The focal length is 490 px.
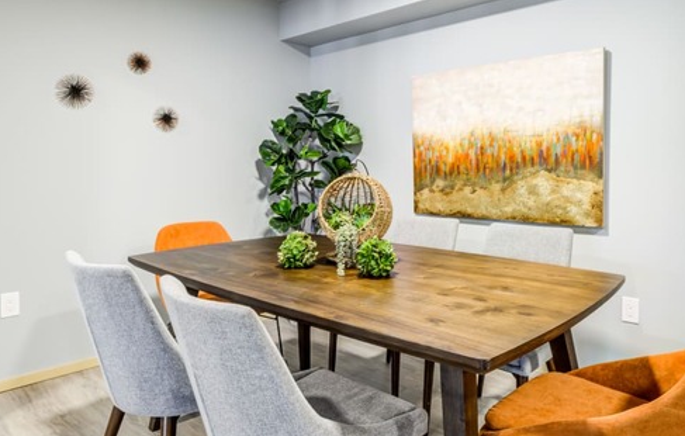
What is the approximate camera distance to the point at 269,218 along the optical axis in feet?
12.8

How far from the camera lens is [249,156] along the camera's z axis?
148 inches

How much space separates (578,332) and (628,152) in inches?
40.0

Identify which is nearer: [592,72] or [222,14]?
[592,72]

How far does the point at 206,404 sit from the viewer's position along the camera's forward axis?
1151 mm

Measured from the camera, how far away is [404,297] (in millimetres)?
1457

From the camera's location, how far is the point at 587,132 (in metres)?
2.47

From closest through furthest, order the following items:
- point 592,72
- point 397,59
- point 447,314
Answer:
point 447,314 → point 592,72 → point 397,59

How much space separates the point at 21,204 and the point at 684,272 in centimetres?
341

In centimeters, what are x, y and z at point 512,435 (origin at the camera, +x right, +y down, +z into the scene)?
(39, 50, 113)

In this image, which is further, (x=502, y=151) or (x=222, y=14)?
(x=222, y=14)

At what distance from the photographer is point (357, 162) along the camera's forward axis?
3.78 metres

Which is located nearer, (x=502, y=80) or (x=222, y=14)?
(x=502, y=80)

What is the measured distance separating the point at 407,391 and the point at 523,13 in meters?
2.20

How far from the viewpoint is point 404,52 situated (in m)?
3.40

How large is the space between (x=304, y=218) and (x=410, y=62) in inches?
55.4

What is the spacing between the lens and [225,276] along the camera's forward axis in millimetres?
1811

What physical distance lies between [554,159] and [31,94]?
112 inches

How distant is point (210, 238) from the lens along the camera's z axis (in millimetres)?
2989

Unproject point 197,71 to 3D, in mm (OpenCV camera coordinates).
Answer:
(-983, -1010, 3455)

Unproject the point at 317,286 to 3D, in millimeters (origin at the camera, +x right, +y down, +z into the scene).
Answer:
(-78, 220, 1626)

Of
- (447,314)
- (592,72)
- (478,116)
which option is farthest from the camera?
(478,116)

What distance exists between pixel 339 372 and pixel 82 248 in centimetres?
165
